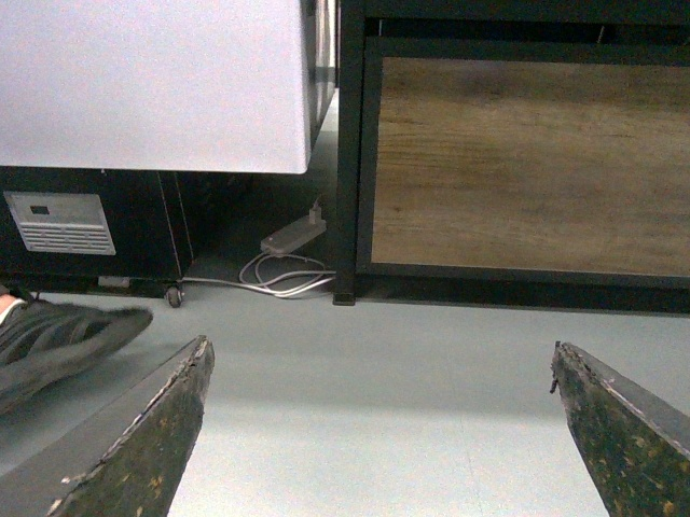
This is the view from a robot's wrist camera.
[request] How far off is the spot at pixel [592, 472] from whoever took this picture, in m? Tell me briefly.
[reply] Depth: 0.086 m.
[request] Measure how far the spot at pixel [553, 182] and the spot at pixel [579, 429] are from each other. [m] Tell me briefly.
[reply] Close to 0.817 m.
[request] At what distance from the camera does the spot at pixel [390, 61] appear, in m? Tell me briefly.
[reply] Depth: 0.723 m.
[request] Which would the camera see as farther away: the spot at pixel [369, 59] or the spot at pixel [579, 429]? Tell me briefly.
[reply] The spot at pixel [369, 59] sits farther back.
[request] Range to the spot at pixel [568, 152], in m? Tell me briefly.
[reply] The depth is 0.781 m.
